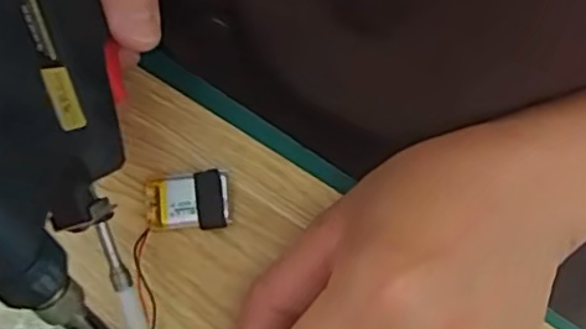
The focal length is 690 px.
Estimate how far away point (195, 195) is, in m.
0.257
